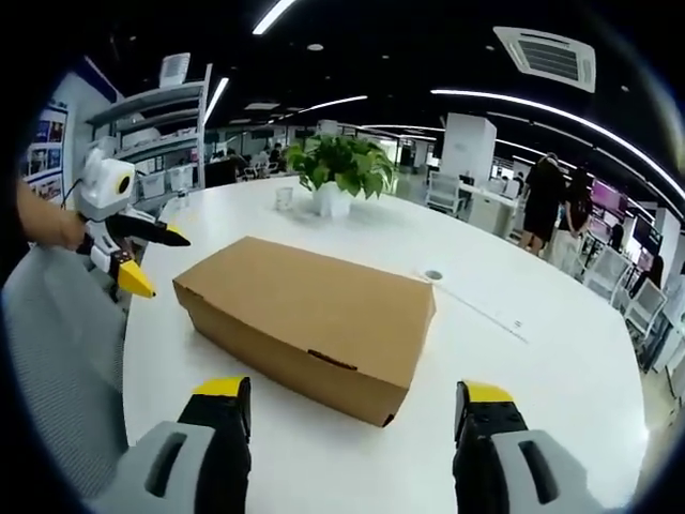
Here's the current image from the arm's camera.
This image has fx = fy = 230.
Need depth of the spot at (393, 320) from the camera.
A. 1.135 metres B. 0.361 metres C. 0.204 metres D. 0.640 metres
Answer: C
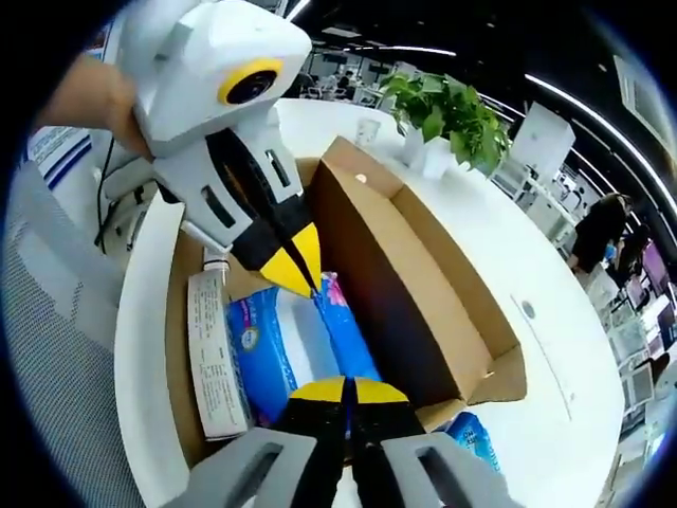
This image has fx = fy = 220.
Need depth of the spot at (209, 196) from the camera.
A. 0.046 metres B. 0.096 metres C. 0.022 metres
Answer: B
